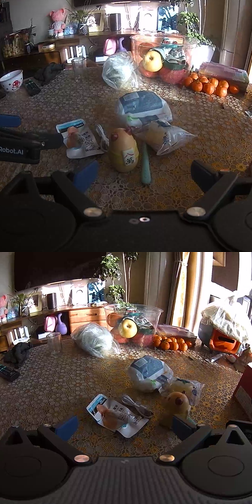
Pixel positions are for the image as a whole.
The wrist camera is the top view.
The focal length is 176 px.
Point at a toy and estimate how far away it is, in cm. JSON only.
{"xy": [123, 150], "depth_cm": 25.2}
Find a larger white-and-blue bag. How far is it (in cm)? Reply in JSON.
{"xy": [141, 105], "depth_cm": 39.0}
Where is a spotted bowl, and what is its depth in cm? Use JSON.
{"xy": [11, 79], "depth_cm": 52.8}
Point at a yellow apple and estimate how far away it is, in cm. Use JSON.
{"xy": [152, 61], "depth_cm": 52.2}
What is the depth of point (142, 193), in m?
0.255
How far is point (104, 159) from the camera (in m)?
0.311
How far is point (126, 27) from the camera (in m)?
1.845
